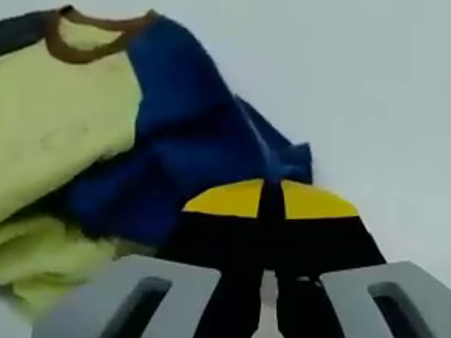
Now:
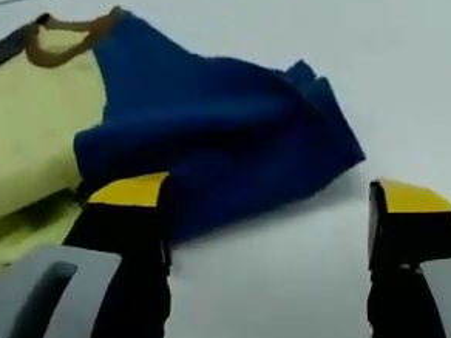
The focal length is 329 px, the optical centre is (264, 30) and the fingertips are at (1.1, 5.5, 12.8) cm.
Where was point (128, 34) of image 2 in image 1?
[164, 40]
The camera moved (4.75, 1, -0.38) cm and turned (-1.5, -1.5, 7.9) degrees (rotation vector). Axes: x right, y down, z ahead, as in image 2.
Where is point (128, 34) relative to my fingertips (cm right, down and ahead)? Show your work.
Same point in image 1: (164, 40)
Lens distortion: too large to triangulate
Depth by eye ≈ 24.7 cm
Right of the camera ≈ -10.8 cm
Down from the camera ≈ 0.3 cm
Offset = (right, down, depth) − fingertips = (-10.8, 0.3, 24.7) − (1.1, 5.5, 12.8) = (-11.9, -5.2, 11.9) cm
Would closing now pinch that exact spot? no
